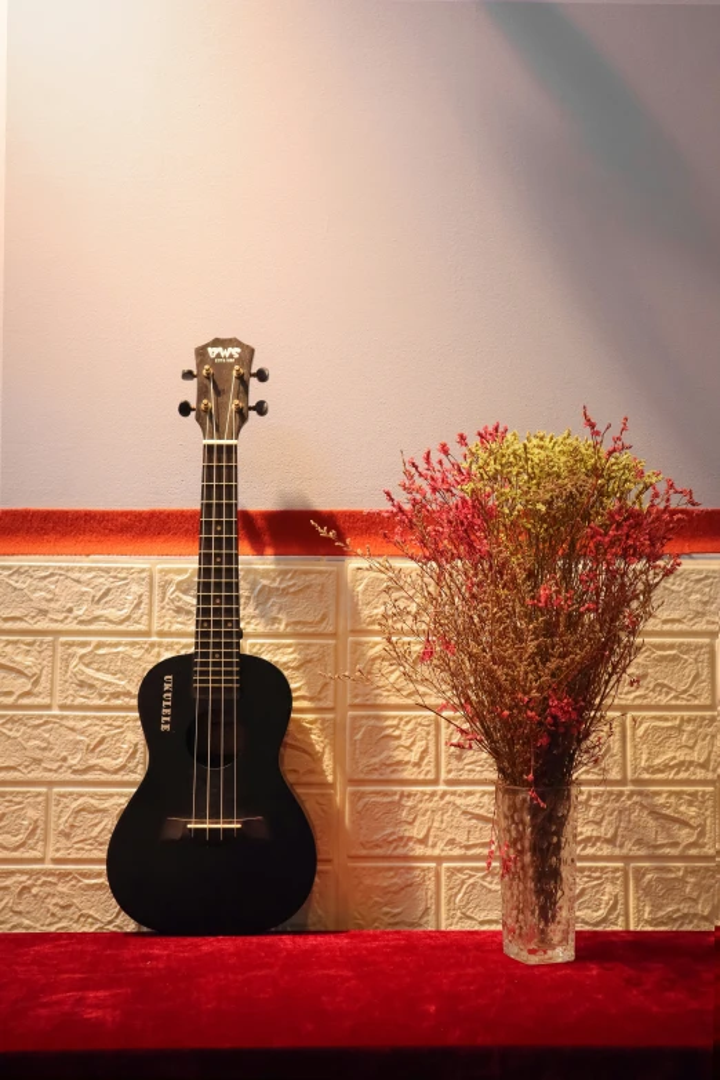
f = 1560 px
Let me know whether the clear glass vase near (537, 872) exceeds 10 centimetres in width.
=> no
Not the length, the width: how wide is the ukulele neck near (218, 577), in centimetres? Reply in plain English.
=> The real width of the ukulele neck near (218, 577) is roughly 4.0 centimetres.
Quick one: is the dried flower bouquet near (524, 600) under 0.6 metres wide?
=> yes
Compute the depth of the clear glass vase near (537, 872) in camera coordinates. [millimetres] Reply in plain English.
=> The clear glass vase near (537, 872) lies at roughly 1442 millimetres from the camera.
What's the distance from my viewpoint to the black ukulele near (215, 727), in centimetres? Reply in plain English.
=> The camera sees the black ukulele near (215, 727) at a depth of 160.0 centimetres.
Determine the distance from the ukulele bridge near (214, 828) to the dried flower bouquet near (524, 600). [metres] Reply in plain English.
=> The 3D distance between the ukulele bridge near (214, 828) and the dried flower bouquet near (524, 600) comes to 0.408 metres.
